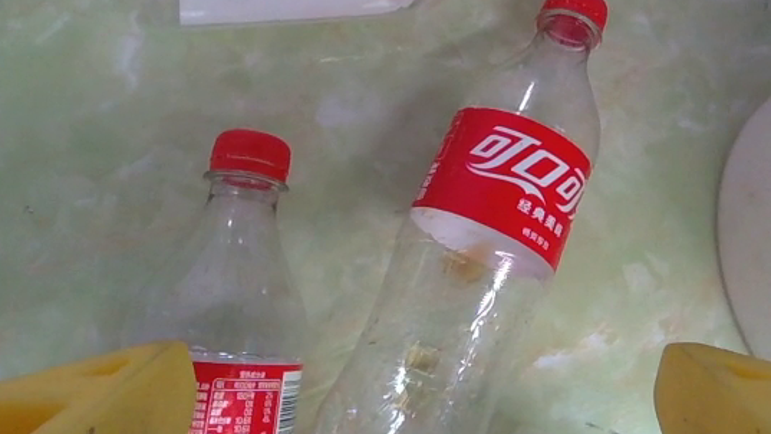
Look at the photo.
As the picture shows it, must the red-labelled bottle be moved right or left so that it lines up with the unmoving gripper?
Left
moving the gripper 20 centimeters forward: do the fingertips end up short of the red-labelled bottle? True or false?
False
